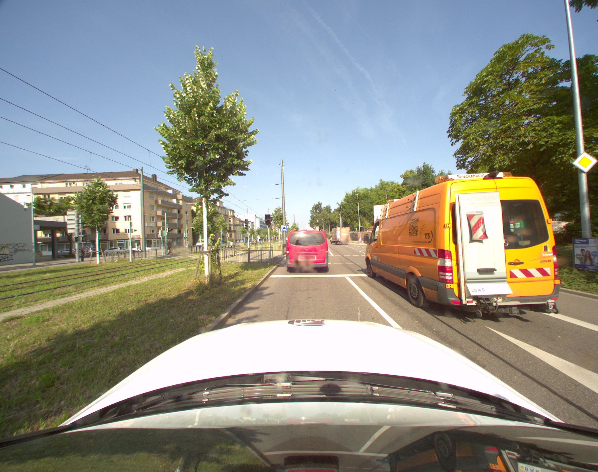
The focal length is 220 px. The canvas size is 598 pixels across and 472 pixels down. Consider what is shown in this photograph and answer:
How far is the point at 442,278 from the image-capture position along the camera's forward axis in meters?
3.87

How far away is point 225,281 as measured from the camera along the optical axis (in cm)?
743

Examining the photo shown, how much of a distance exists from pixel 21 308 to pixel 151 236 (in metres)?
56.6

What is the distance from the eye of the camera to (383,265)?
6785 mm

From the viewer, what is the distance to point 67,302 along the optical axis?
554cm

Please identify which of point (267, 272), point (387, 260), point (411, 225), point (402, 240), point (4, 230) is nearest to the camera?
point (411, 225)

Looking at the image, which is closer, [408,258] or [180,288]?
[408,258]

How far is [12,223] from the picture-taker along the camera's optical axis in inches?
1021

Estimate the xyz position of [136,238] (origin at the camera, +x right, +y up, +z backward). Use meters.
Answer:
(-37.75, -0.84, -50.59)

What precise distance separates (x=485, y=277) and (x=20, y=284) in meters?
15.7

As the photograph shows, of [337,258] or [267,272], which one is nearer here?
[267,272]

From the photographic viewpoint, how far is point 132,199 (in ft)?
166

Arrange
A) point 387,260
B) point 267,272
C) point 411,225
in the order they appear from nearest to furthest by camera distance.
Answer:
point 411,225, point 387,260, point 267,272

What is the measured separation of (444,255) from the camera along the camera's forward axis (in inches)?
150

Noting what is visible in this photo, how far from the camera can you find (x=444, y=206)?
387 cm

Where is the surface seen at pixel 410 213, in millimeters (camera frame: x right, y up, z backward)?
(2464, 467, -5121)

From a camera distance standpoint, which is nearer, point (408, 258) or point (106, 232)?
point (408, 258)

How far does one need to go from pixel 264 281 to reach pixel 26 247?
124 feet

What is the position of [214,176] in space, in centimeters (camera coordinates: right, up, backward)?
(-261, 168, -657)

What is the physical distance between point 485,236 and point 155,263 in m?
19.2

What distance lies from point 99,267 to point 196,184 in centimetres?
1358

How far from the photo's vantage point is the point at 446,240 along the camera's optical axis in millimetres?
3789

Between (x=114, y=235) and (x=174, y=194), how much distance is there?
18.5 m
